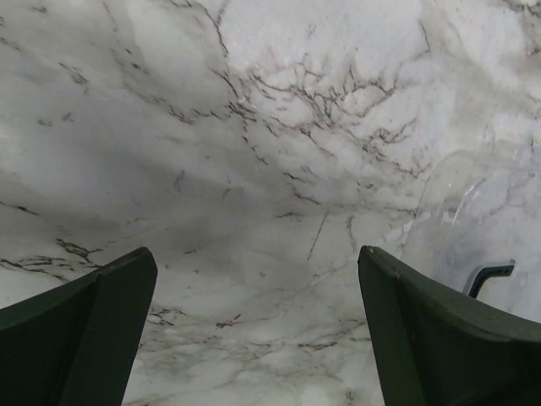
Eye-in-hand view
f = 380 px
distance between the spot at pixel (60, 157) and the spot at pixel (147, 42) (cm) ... 5.5
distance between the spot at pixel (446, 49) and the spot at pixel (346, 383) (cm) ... 22.6
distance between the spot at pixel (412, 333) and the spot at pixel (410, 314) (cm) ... 0.4
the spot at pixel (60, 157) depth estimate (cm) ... 14.6
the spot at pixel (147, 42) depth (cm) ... 14.3
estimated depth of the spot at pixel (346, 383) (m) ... 0.272
